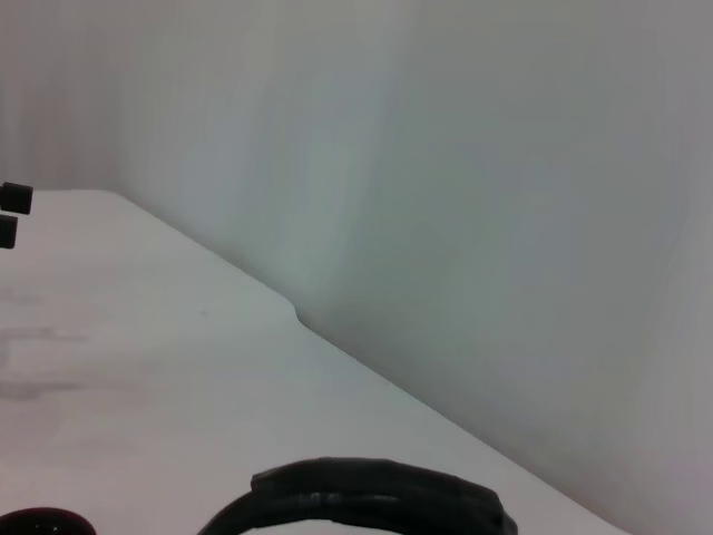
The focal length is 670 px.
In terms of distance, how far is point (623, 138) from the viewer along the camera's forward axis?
431 millimetres

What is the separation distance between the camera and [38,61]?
1091 mm

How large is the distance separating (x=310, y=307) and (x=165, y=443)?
0.264m

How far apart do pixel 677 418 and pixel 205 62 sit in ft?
1.953

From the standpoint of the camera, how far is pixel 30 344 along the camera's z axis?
50.3 cm

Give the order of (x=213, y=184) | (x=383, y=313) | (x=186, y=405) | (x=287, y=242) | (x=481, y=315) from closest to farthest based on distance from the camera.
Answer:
(x=186, y=405)
(x=481, y=315)
(x=383, y=313)
(x=287, y=242)
(x=213, y=184)

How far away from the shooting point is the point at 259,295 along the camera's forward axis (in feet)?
2.206

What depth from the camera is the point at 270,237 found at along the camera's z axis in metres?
0.702

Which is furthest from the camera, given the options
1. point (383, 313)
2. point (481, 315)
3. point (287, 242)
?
point (287, 242)

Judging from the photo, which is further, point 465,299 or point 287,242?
point 287,242

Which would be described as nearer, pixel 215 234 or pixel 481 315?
pixel 481 315

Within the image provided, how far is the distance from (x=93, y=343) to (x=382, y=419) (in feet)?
0.752

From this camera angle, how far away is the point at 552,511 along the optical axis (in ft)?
1.397

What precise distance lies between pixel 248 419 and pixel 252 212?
1.018 ft

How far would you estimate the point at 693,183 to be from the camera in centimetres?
40.2

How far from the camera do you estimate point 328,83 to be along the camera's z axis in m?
0.621

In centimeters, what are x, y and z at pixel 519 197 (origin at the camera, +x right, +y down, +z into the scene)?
(11.2, -5.1, 48.7)

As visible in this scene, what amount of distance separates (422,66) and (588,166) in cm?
16.6

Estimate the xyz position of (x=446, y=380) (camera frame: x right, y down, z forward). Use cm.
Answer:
(6.7, 9.1, 55.0)

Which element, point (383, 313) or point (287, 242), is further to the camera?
point (287, 242)

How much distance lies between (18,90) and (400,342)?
36.39 inches

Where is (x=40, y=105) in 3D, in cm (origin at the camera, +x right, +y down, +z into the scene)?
(-52.1, -26.4, 109.7)

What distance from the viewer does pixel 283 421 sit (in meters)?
0.466
